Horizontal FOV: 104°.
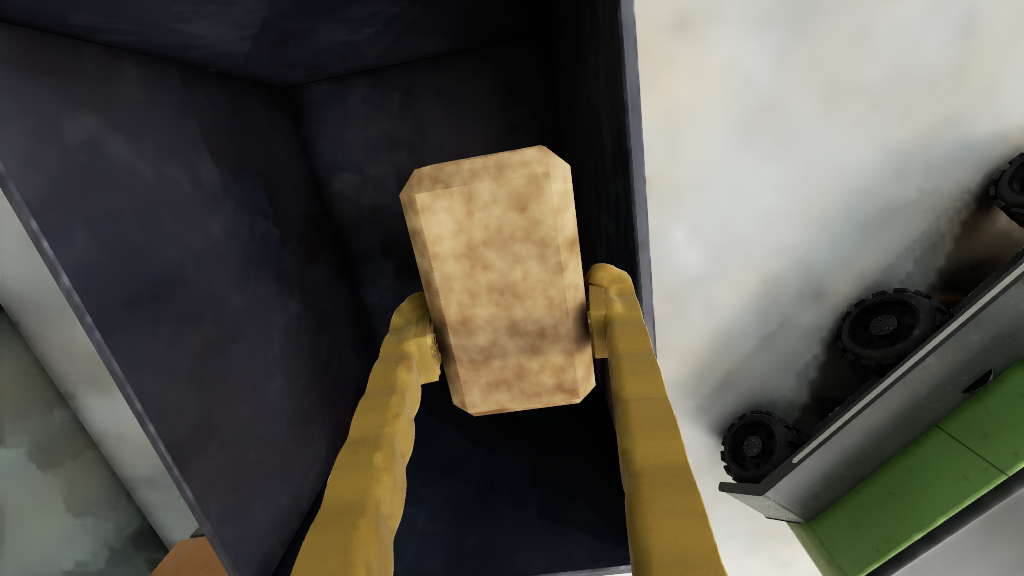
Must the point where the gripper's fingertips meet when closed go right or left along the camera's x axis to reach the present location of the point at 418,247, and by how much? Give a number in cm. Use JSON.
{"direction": "left", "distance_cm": 3.2}

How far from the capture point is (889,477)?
0.495 metres

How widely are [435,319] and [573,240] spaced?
5.6cm

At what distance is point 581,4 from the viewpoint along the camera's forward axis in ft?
0.864

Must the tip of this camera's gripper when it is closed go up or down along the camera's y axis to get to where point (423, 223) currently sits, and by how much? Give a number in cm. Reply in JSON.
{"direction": "up", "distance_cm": 2.9}

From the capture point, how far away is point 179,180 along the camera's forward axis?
1.058 ft

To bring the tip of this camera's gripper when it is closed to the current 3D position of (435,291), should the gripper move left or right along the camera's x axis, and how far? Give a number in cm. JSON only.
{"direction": "left", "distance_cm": 2.7}

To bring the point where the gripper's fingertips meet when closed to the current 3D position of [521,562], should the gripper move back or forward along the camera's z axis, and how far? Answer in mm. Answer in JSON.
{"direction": "forward", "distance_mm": 151}

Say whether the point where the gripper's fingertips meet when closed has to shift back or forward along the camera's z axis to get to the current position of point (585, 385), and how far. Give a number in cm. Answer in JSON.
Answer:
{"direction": "back", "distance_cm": 2.2}

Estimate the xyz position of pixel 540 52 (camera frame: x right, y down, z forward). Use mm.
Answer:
(34, -280, 483)

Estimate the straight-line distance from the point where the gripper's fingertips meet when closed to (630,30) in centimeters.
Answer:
13.9

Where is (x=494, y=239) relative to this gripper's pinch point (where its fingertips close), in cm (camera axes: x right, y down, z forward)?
(-0.6, -2.4, -4.3)

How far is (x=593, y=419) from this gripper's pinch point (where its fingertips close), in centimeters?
34.1

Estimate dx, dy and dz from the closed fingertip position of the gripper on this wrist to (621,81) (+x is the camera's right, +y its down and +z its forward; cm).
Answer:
(5.3, -10.9, 2.5)

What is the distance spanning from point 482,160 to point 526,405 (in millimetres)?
88

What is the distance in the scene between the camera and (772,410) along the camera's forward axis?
65.9 cm

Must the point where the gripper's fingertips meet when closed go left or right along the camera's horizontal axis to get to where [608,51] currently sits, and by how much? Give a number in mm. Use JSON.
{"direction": "right", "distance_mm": 50}

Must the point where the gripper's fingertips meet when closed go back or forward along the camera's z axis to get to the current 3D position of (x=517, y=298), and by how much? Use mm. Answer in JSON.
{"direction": "back", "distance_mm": 36}

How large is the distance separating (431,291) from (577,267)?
0.051 metres

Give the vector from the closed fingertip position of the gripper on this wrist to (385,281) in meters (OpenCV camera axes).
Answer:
(-0.182, -0.017, 0.411)
